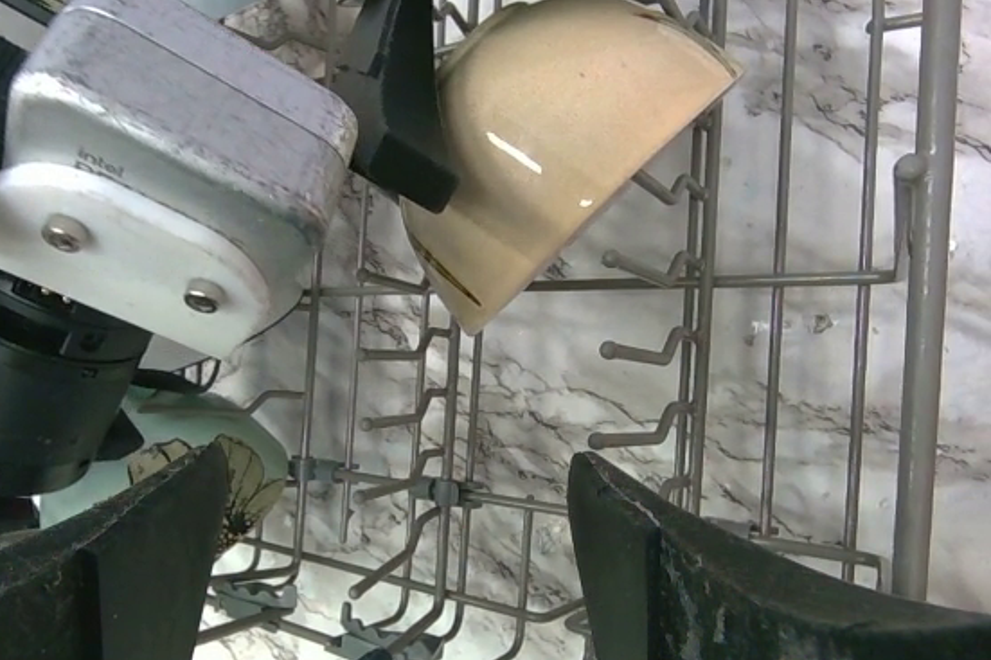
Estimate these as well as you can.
Prompt: If we only count the gripper's forward direction, how far is the beige bowl @ <569, 90> from the fingertips? Measure in metres. Round it.
Response: 0.09 m

Prompt: For the next grasp on the beige bowl @ <569, 90>, shift left or shift right?
Response: right

